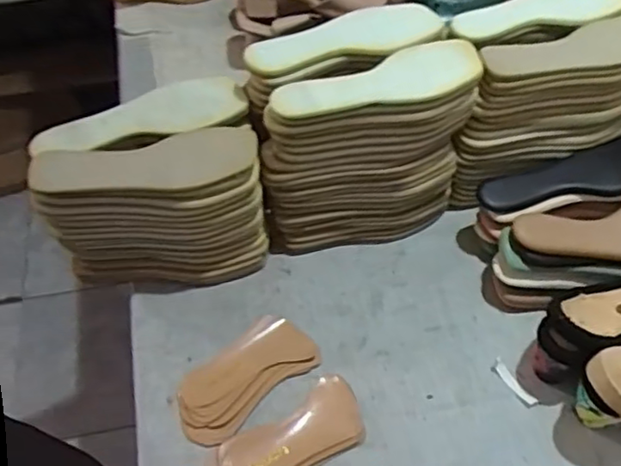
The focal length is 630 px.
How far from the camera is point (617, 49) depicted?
786mm

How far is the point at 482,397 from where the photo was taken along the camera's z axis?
727 mm

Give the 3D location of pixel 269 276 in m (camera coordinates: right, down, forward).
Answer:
(-0.052, 0.056, 0.808)

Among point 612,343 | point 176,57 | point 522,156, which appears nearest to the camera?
point 612,343

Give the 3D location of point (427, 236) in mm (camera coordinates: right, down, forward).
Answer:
(162, 4, 875)

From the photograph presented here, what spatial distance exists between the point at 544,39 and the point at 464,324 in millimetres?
377

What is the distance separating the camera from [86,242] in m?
0.715

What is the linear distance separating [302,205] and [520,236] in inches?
10.52

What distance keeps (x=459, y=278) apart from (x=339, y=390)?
232 mm

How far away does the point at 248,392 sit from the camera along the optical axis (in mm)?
707

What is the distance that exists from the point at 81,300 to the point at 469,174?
1109 millimetres

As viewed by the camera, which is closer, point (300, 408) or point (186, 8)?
point (300, 408)

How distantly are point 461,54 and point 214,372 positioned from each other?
0.459 meters

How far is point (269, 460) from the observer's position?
0.660 meters

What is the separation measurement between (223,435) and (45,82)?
1360 millimetres

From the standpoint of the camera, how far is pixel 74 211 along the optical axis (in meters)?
0.668

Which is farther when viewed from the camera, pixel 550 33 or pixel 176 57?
pixel 176 57

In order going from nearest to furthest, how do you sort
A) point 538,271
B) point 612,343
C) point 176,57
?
point 612,343 < point 538,271 < point 176,57

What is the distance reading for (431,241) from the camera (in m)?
0.873

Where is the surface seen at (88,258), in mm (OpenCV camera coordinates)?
(-261, 30, 739)

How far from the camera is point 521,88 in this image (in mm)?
753

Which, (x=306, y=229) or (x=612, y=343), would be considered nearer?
(x=612, y=343)

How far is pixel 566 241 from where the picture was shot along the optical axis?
0.754 m
